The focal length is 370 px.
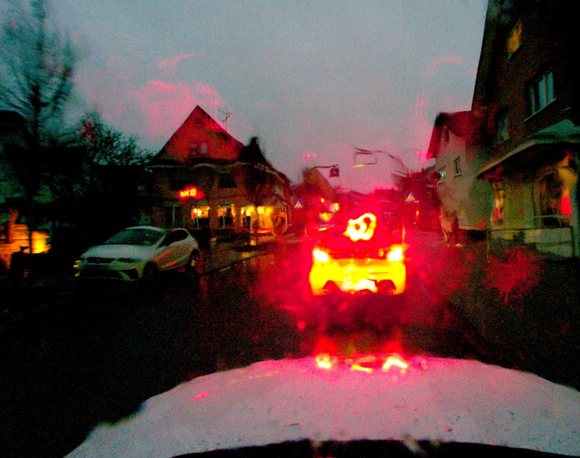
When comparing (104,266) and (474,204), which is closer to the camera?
(104,266)

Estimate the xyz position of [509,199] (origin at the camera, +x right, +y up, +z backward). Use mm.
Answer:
(9259, 1187, -14072)

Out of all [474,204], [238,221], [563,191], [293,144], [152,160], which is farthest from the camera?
[238,221]

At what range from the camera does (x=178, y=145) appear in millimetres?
38800

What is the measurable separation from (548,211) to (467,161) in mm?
10861

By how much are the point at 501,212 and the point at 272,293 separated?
13.3m

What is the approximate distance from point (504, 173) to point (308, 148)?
1878 cm

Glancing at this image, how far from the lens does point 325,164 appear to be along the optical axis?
1202 inches

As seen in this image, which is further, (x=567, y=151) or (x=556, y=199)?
(x=556, y=199)

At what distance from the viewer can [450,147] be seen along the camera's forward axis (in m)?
24.7

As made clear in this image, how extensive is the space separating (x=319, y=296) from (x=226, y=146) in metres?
34.1

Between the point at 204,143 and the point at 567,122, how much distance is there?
112 feet

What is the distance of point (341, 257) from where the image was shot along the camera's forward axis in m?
6.08

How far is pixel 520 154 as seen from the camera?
10786 mm

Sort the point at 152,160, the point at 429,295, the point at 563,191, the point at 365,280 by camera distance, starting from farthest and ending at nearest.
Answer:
the point at 152,160 > the point at 563,191 > the point at 429,295 > the point at 365,280

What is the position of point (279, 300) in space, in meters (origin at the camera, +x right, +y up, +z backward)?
(-0.15, -1.36, -7.30)

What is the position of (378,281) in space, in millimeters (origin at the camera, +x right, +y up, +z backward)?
(1477, -859, -5900)

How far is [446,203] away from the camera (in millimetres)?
26726

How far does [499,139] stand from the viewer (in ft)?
49.9

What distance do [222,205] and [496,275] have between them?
32.0 meters

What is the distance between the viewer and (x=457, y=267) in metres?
9.70

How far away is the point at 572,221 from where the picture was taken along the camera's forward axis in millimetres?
9117
